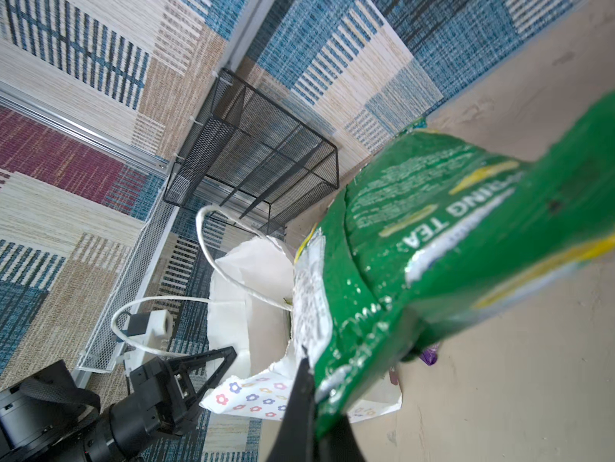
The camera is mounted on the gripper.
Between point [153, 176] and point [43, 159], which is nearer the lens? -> Point [43, 159].
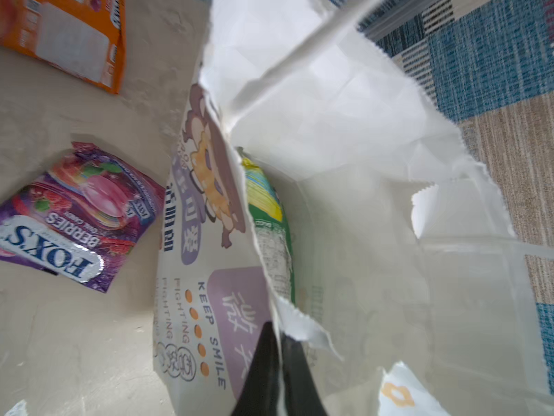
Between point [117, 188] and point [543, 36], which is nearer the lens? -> Point [117, 188].
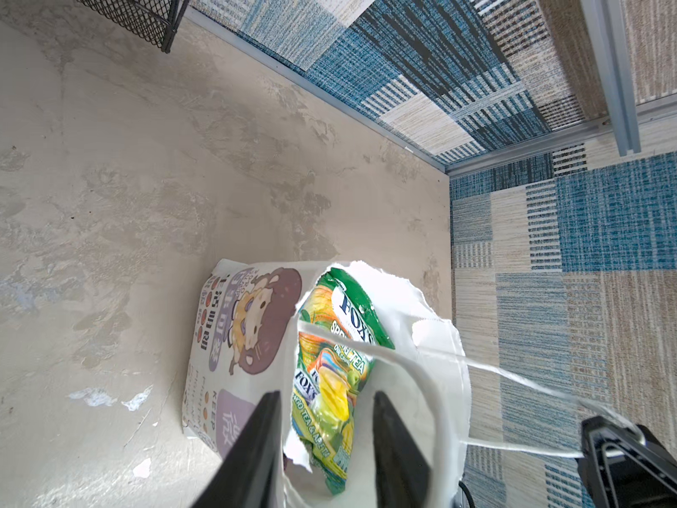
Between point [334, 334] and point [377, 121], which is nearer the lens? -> Point [334, 334].
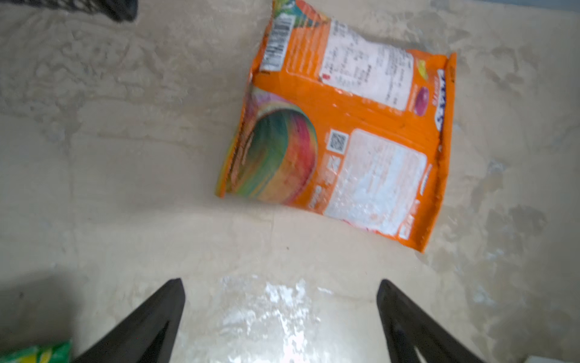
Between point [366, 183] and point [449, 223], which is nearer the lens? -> Point [366, 183].
